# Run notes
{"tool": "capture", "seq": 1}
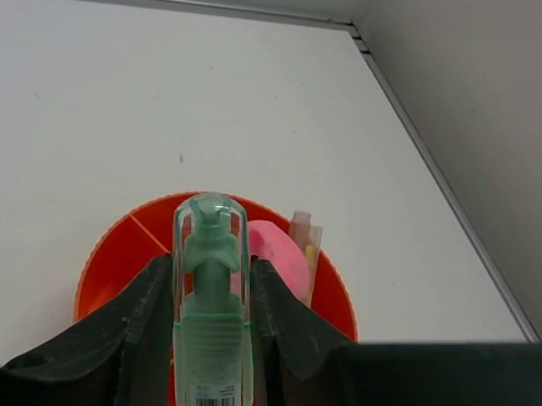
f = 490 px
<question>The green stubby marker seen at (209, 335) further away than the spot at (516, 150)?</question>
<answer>no</answer>
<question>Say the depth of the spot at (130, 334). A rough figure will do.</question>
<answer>About 87 millimetres.</answer>
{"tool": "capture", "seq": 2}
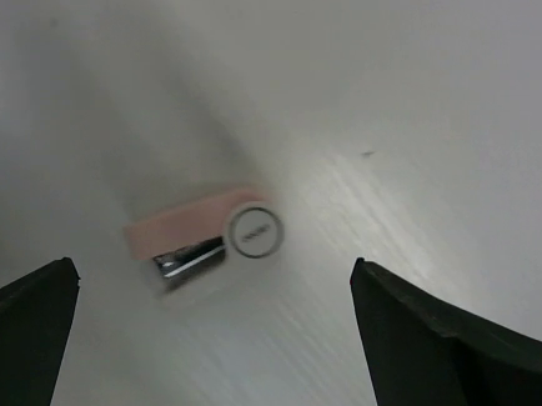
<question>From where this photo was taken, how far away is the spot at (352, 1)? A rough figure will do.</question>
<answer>Approximately 217 millimetres.</answer>
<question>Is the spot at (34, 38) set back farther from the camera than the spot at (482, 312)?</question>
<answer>no</answer>
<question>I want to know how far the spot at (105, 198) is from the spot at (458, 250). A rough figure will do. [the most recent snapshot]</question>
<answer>Roughly 166 millimetres.</answer>
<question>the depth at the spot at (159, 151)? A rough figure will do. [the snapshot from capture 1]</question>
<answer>416 millimetres or so.</answer>
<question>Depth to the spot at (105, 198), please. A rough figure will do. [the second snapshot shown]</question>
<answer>Roughly 215 millimetres from the viewpoint.</answer>
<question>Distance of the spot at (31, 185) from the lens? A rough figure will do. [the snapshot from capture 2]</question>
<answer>I'd say 211 millimetres.</answer>
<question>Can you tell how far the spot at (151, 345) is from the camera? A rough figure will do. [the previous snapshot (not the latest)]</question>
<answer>About 100 millimetres.</answer>
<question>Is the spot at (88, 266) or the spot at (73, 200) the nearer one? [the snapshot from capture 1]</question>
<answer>That would be the spot at (88, 266).</answer>
